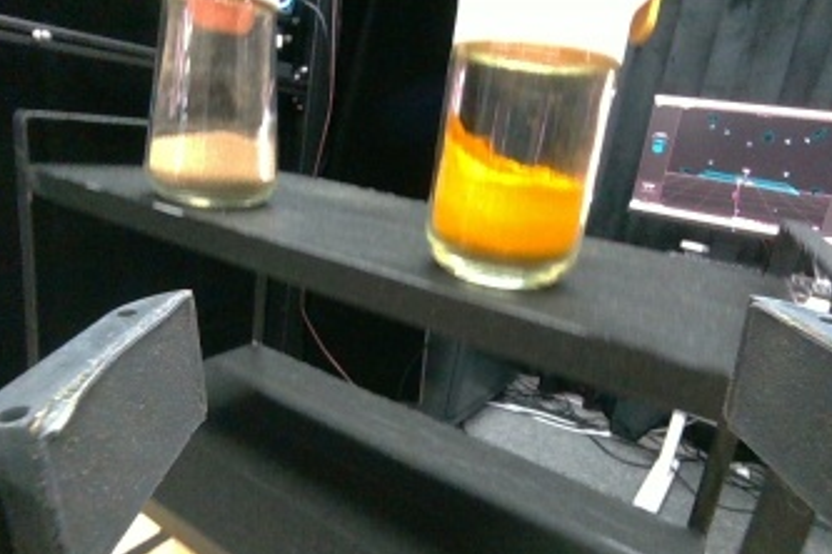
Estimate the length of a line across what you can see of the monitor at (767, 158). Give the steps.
True span: about 41.2 cm
Opposite edges: (755, 236), (776, 105)
Span in the image = sqrt((776 - 755)^2 + (236 - 105)^2) = 133 px
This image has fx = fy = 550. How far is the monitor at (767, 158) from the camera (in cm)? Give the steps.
Distance from the camera = focal length * true span / span in the image = 550 * 41.2 / 133 = 170.4 cm
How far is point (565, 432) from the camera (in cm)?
226.7
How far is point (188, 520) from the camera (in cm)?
40.7
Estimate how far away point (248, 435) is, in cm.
52.0
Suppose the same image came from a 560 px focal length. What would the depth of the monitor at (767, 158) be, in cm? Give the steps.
Distance from the camera = focal length * true span / span in the image = 560 * 41.2 / 133 = 173.5 cm
